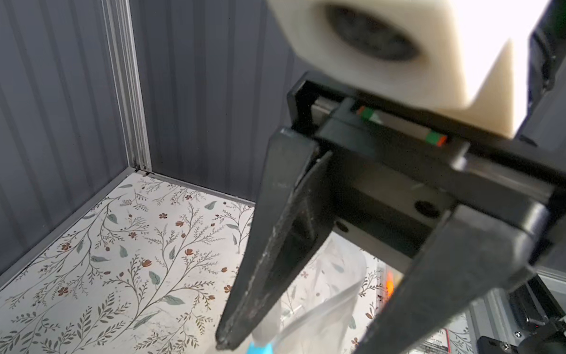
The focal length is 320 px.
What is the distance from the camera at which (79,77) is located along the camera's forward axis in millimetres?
566

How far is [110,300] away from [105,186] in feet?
0.947

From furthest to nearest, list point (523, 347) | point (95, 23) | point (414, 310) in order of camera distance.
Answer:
point (95, 23) > point (523, 347) > point (414, 310)

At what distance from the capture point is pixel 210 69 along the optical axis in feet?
2.070

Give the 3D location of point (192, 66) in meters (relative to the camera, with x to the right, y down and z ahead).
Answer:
(-0.180, -0.198, 0.635)

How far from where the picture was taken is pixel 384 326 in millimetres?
94

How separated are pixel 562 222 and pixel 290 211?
0.078 metres

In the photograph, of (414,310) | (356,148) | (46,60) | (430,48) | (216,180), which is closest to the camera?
(430,48)

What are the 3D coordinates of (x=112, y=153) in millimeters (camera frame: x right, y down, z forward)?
(-387, -48, 694)

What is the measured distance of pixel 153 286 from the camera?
18.79 inches

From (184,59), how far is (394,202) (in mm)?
606

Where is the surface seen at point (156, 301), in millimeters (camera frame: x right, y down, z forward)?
(-198, 181, 457)

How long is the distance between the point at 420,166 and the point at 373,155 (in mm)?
15

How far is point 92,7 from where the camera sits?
0.568 meters

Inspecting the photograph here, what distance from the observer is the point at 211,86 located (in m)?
0.645

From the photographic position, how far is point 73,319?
413 mm

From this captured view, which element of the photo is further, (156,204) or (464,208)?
(156,204)

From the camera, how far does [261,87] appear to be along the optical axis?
2.042ft

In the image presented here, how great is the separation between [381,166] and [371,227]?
0.042 m

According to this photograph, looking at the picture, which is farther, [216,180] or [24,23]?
[216,180]

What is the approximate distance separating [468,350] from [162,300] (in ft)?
1.548

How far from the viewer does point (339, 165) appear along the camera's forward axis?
0.126 metres

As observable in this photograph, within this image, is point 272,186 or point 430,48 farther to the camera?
point 272,186
